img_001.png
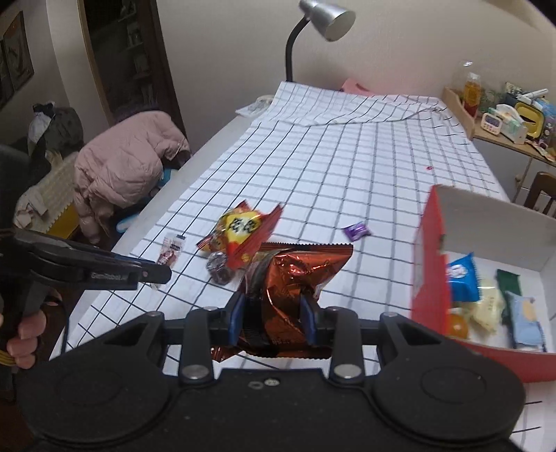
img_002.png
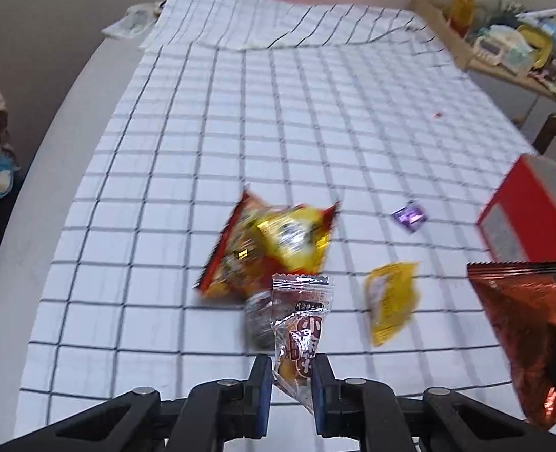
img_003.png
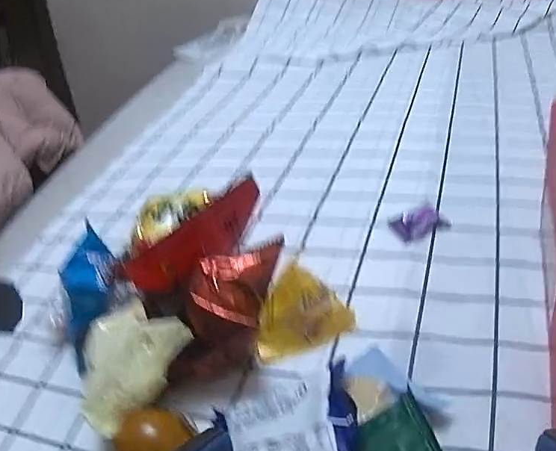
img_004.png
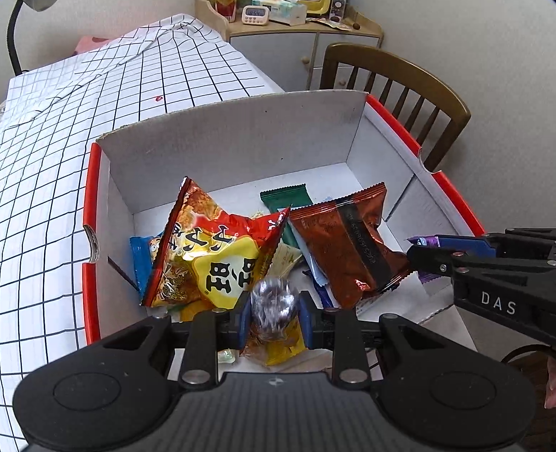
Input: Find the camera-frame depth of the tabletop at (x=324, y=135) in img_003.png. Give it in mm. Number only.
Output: 568
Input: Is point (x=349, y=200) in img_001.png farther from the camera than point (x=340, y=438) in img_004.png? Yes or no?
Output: Yes.
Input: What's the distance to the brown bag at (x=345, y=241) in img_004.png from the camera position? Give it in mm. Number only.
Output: 198
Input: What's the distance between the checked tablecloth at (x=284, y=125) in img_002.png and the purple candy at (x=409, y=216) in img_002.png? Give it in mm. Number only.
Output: 196
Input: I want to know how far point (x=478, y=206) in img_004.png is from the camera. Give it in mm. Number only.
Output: 718
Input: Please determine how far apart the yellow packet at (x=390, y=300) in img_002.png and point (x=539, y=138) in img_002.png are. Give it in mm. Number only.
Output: 901
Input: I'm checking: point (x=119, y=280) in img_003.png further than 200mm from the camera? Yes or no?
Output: Yes.
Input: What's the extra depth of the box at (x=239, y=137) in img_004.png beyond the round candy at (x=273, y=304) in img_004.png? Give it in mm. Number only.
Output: 121
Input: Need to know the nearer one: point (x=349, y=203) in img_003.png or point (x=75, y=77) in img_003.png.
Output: point (x=349, y=203) in img_003.png
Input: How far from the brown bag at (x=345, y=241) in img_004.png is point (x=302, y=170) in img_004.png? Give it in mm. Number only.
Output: 155
